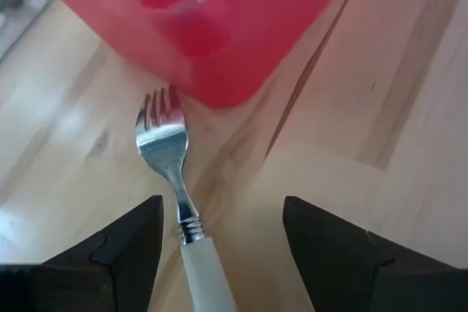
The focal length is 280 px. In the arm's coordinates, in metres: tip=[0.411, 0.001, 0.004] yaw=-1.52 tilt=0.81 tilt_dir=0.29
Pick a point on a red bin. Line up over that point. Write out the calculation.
Red bin: pixel (205, 43)
Where the gripper would land: (229, 213)
Error right in the image ≈ 0.004 m
Error up in the image ≈ 0.042 m
Image right, in the arm's axes = (cos(yaw), sin(yaw)) = (cos(-1.52), sin(-1.52)) = (0.051, -0.999)
Image up, in the arm's axes = (-sin(yaw), cos(yaw)) = (0.999, 0.051)
Move = error right × image right + error up × image up = 0.004 × (0.051, -0.999) + 0.042 × (0.999, 0.051) = (0.042, -0.002) m
Target = tip + move = (0.411, 0.001) + (0.042, -0.002) = (0.453, -0.001) m
Distance to move = √(0.042² + (-0.002)²) = 0.042 m
Lined up before the move (within 0.02 m)? 0.042 ≥ 0.02, so no
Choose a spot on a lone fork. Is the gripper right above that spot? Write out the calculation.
Lone fork: pixel (182, 208)
Where the gripper would land: (229, 213)
Error right in the image ≈ -0.020 m
Error up in the image ≈ 0.003 m
Image right, in the arm's axes = (cos(yaw), sin(yaw)) = (cos(-1.52), sin(-1.52)) = (0.051, -0.999)
Image up, in the arm's axes = (-sin(yaw), cos(yaw)) = (0.999, 0.051)
Move = error right × image right + error up × image up = -0.020 × (0.051, -0.999) + 0.003 × (0.999, 0.051) = (0.002, 0.020) m
Target = tip + move = (0.411, 0.001) + (0.002, 0.020) = (0.413, 0.021) m
Distance to move = √(0.002² + 0.020²) = 0.02010 m
Lined up (within 0.02 m)? 0.02010 ≥ 0.02, so no
